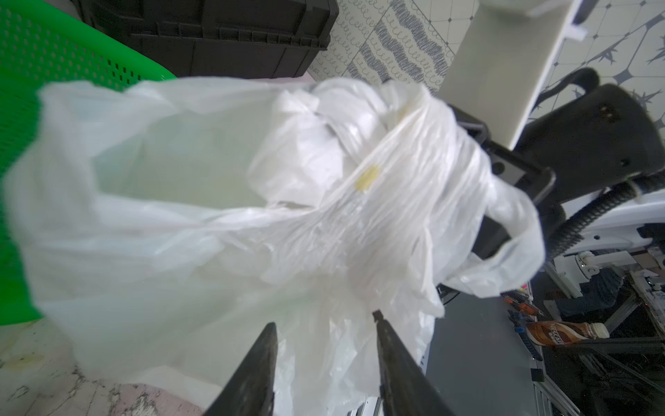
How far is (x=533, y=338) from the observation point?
0.692 meters

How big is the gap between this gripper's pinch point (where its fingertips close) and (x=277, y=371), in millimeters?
48

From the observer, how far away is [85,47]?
0.253 metres

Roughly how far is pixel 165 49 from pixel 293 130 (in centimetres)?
38.1

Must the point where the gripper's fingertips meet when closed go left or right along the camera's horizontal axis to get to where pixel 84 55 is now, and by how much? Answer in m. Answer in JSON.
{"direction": "left", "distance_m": 0.271}

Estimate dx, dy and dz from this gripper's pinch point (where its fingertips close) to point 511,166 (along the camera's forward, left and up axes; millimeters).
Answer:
(12, -84, 66)

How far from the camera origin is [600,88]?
141 mm

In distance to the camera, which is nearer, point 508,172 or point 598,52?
point 508,172

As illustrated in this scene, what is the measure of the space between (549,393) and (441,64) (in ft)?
2.829

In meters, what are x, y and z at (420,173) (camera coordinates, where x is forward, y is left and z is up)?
(0.078, -0.031, 0.009)

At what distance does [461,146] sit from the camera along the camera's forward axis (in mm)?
83

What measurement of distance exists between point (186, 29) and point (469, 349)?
2.550 ft

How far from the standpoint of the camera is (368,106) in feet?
0.228

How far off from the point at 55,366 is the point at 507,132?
389mm

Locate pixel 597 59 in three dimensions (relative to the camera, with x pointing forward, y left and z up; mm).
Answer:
(435, -506, 250)

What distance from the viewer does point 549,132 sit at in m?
0.147

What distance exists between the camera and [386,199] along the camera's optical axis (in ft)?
0.270

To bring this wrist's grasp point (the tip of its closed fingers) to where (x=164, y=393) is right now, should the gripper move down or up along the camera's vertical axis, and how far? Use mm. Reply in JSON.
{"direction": "down", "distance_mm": 136}

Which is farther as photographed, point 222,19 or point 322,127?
point 222,19

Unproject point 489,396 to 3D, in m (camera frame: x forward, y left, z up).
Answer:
(0.512, -0.355, -0.398)

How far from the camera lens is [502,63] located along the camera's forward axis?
11.0cm

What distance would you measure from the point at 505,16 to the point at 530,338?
0.904 metres

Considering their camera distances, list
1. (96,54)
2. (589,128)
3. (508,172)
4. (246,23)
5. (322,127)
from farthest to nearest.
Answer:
(246,23) → (96,54) → (589,128) → (508,172) → (322,127)

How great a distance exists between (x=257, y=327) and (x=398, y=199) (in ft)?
0.317

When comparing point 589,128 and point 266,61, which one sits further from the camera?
point 266,61

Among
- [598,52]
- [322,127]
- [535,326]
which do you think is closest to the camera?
[322,127]

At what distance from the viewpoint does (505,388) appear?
550 millimetres
